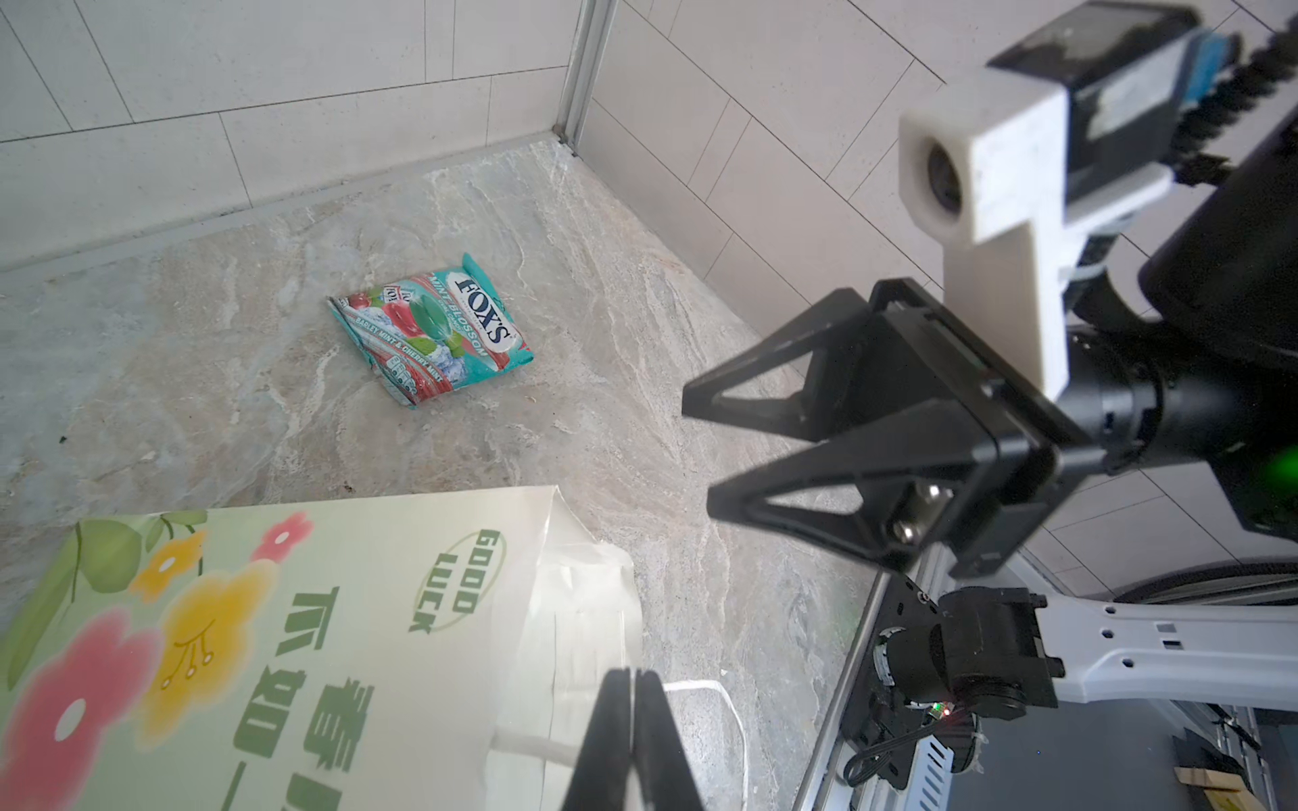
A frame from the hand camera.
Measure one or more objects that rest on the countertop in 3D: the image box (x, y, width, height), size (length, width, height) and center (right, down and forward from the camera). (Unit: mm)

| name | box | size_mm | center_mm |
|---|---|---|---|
| teal candy bag | [329, 253, 204, 155] | [138, 122, 38] | [-203, -63, 433] |

